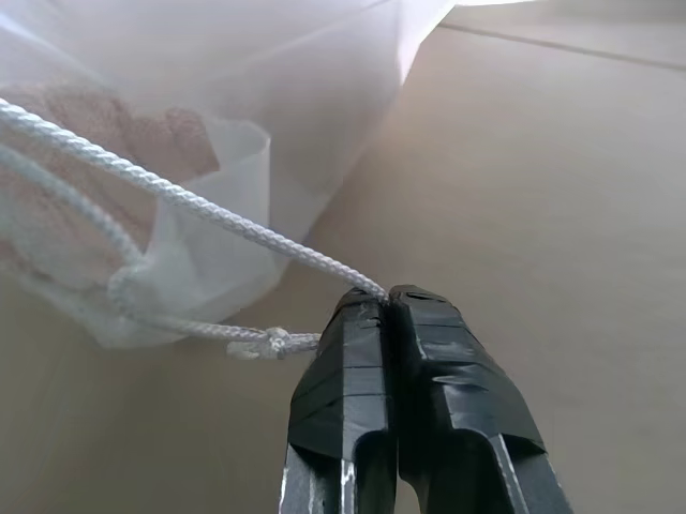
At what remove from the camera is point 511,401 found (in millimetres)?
60

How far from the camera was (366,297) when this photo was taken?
3.30 inches

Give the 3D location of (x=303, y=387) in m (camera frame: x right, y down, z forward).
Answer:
(-0.005, 0.020, 0.066)

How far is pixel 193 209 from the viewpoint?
0.071 meters

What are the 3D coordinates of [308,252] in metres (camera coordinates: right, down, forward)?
(-0.006, -0.001, 0.084)

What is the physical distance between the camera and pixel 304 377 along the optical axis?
6.9 cm

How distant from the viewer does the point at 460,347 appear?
0.217ft

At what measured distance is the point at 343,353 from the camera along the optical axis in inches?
2.61

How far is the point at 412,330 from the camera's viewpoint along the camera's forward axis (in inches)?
2.71

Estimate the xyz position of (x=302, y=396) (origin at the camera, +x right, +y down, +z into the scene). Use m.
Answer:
(-0.005, 0.021, 0.064)

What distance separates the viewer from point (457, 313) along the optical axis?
7.5 centimetres

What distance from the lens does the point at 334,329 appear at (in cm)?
7.6
